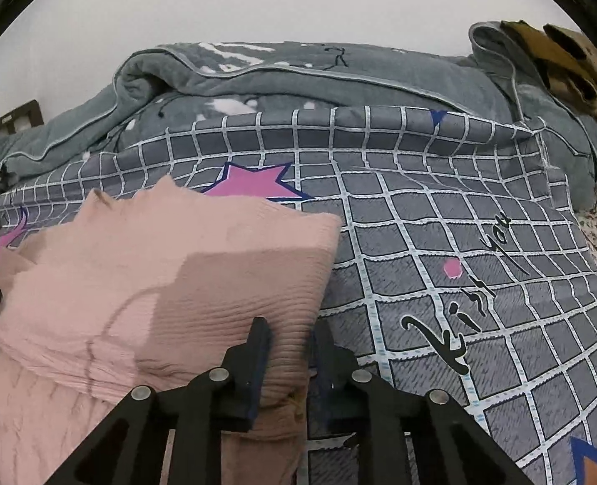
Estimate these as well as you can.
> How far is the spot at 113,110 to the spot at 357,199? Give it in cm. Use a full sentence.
The distance separating the spot at 113,110 and the spot at 357,199 is roughly 41.4cm.
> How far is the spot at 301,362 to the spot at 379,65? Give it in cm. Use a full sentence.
The distance separating the spot at 301,362 and the spot at 379,65 is roughly 39.3cm.
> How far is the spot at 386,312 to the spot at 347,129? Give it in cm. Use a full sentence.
The distance separating the spot at 386,312 and the spot at 347,129 is roughly 22.3cm.
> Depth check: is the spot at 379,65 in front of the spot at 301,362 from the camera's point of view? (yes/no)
no
